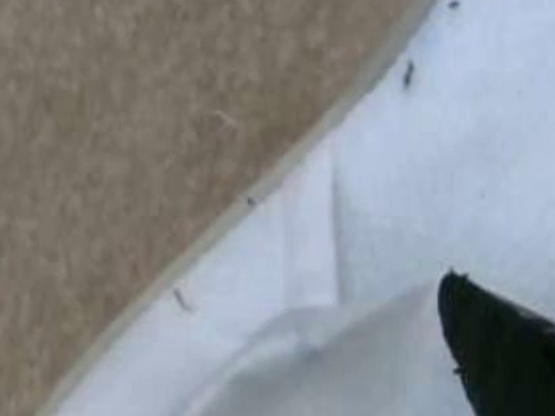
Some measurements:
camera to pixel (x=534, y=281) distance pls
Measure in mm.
159 millimeters
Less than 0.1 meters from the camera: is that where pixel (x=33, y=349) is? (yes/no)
no
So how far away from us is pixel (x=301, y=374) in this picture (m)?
0.159 meters
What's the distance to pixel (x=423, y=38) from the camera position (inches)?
7.3 inches
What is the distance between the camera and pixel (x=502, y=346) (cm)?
11.5 centimeters
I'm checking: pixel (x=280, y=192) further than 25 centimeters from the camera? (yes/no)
no
